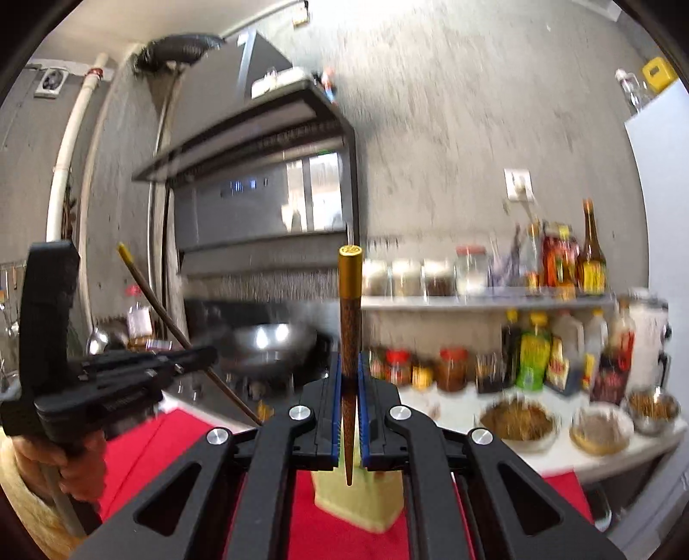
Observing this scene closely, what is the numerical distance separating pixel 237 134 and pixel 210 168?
28.7 centimetres

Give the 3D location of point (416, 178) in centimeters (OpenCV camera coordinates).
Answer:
(21.2, -35.5, 74.1)

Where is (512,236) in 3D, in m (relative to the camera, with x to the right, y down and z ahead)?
(0.488, -0.173, 0.665)

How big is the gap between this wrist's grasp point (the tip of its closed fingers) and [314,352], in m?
0.84

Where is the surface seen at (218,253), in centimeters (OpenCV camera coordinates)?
(-54.2, -17.0, 101.0)

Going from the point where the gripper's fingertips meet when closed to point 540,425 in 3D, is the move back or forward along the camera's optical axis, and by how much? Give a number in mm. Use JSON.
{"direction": "forward", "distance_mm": 300}

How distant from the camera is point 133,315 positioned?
1.06 metres

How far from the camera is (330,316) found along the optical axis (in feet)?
2.95

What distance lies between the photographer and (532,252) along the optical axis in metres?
0.58

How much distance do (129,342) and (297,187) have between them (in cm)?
120.3

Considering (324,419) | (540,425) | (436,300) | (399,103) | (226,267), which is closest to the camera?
(324,419)

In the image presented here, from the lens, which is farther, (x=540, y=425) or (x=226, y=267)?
(x=226, y=267)

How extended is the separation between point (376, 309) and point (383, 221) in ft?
0.92

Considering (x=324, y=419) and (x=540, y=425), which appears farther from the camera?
(x=540, y=425)

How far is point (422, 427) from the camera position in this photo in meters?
0.07

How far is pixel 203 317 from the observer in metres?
1.14

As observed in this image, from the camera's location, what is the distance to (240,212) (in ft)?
2.98

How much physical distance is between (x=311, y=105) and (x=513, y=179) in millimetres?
616

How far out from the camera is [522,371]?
648 millimetres

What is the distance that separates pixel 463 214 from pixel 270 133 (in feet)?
2.14

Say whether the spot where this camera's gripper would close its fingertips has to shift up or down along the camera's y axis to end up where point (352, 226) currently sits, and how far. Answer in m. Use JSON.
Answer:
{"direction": "up", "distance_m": 0.239}

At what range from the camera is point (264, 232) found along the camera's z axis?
0.89 m

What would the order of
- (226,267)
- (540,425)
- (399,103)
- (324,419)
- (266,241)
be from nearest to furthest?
(324,419) < (540,425) < (399,103) < (266,241) < (226,267)

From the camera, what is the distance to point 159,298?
1.23 m

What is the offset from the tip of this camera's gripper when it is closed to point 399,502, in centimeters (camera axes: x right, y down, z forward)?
(8.0, 28.7, 18.6)

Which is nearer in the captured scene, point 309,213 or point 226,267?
point 309,213

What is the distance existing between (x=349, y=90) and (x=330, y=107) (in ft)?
1.00
